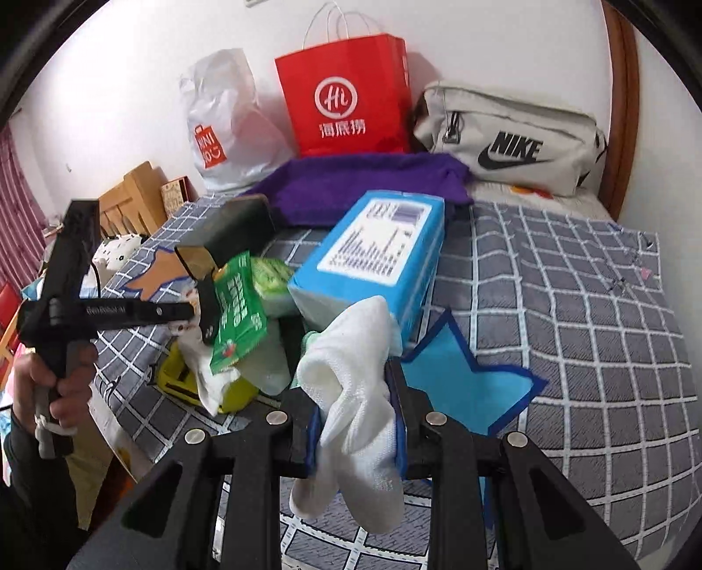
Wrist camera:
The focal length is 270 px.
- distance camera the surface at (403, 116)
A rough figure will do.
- Roughly 40 centimetres.
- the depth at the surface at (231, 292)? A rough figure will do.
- Roughly 22 centimetres.
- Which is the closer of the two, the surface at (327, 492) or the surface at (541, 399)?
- The surface at (327, 492).
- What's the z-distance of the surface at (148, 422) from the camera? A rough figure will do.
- Roughly 18 centimetres.
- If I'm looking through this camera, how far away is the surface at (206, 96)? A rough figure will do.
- Roughly 36 centimetres.
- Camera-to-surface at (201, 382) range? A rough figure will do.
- Roughly 17 centimetres.
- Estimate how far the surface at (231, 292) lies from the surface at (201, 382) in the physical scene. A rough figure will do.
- Roughly 8 centimetres.
